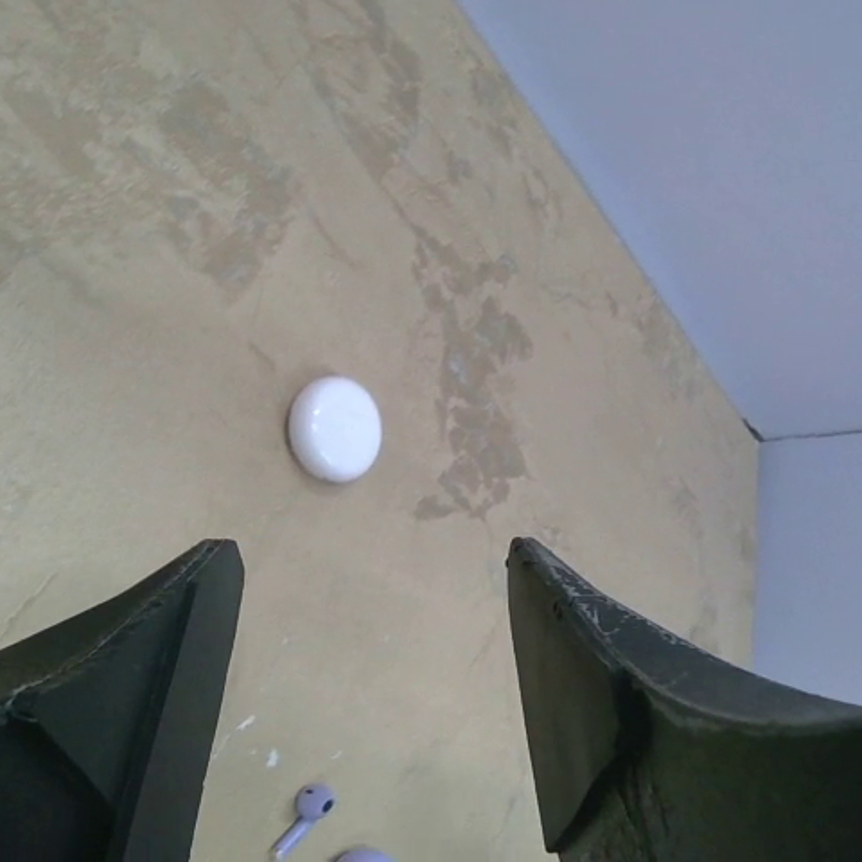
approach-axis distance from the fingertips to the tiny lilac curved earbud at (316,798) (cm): 0.5
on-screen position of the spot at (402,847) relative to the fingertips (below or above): below
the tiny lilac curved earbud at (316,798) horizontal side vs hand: left
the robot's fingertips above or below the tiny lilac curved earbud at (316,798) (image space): above
